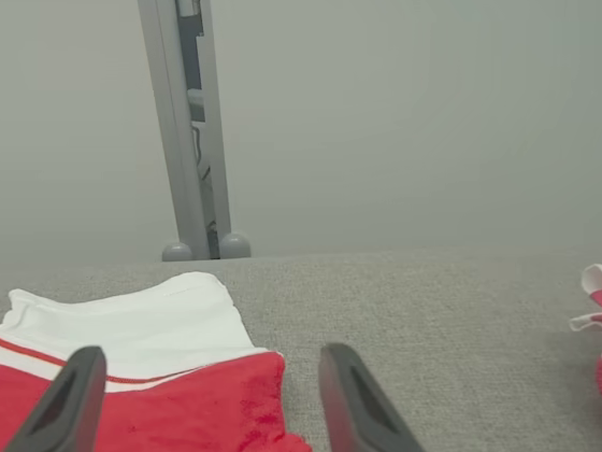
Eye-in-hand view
(1) how much farther is the spot at pixel (217, 184) compared to the spot at pixel (59, 34)
[centimetres] No need to be exact.
Solution: By about 8 cm.
(2) Which is nearest the camera out of the spot at pixel (289, 370) and the spot at pixel (221, 30)?
Solution: The spot at pixel (289, 370) is nearer.
(3) distance from camera to the spot at pixel (487, 64), in centimetres? No need to be exact.
Solution: Its depth is about 59 cm.
(4) Looking at this photo, what's the depth of the spot at pixel (536, 127), in centimetres? No need to be exact.
Solution: Around 62 cm.
(5) distance from the spot at pixel (59, 34) to the spot at pixel (289, 370), in centimetres? No need to be exact.
Solution: Somewhere around 47 cm.
(6) What distance separates the spot at pixel (8, 244) from the camera, in centimetres? No need to be exact.
Solution: Close to 63 cm.
(7) What is the distance between the spot at pixel (8, 244) and the spot at pixel (217, 184), measured point to point, in centimetres? No need to be exact.
Solution: The distance is about 28 cm.
(8) How far is the spot at pixel (487, 64) away from the spot at pixel (221, 30), in centimetres? No need to be exact.
Solution: 27 cm
